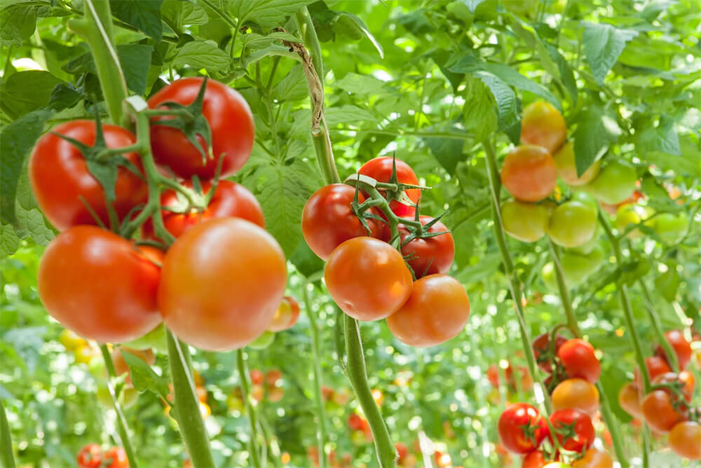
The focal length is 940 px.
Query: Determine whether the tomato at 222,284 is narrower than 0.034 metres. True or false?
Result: False.
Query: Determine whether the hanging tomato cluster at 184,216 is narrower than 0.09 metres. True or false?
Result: False.
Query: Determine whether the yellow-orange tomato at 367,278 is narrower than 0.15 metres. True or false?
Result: True.
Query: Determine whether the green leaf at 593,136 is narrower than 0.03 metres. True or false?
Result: False.
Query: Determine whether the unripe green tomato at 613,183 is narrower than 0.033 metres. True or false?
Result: False.
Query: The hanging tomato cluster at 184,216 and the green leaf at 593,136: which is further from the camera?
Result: The green leaf.
